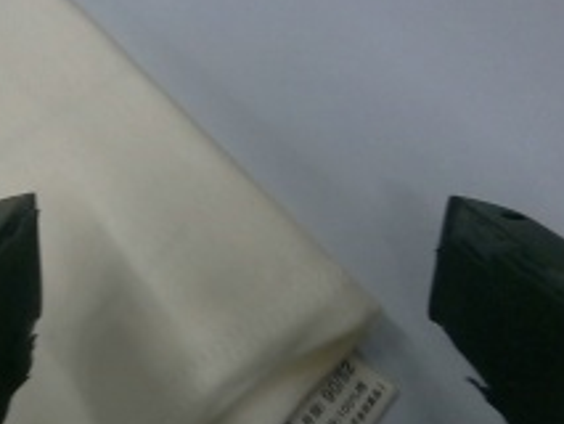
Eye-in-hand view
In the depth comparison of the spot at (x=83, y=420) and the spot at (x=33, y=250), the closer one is the spot at (x=33, y=250).
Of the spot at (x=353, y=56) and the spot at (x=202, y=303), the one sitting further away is the spot at (x=353, y=56).
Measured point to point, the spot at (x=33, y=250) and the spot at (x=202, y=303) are 42mm apart.
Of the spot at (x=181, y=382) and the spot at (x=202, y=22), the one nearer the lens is the spot at (x=181, y=382).
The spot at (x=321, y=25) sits 158mm from the camera.
